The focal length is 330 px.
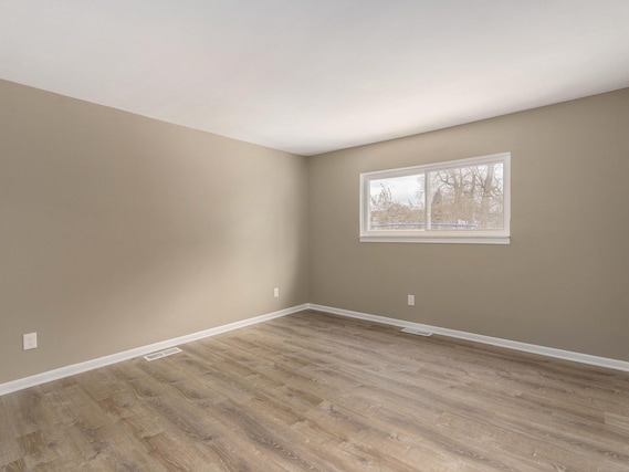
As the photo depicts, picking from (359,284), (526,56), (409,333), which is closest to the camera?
(526,56)

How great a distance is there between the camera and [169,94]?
9.18 ft

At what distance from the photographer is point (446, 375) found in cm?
276

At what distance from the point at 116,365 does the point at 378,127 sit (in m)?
3.54

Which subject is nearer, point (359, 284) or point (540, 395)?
point (540, 395)

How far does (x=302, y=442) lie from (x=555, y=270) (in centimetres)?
274

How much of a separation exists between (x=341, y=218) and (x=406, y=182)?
1.03m

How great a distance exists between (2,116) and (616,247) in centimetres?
497

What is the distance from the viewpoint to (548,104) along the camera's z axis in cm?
310

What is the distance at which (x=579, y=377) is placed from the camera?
106 inches

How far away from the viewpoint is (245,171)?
14.0 feet

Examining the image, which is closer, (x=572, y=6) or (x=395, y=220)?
(x=572, y=6)

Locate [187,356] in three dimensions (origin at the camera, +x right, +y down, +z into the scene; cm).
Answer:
(-123, 116, 321)

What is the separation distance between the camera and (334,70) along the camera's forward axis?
7.95 ft

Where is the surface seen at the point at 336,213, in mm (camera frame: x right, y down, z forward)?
(315, -320, 4822)

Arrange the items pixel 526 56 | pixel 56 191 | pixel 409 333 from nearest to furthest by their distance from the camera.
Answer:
pixel 526 56 → pixel 56 191 → pixel 409 333

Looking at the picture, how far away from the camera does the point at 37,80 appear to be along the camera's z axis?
249 centimetres

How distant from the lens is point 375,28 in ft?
6.35

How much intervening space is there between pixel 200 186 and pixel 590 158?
3.78 meters

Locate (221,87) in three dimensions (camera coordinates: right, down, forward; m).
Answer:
(-0.75, -1.19, 2.68)

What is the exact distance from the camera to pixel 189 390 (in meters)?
2.51

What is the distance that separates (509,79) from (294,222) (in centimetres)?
314

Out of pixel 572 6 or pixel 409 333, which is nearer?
pixel 572 6
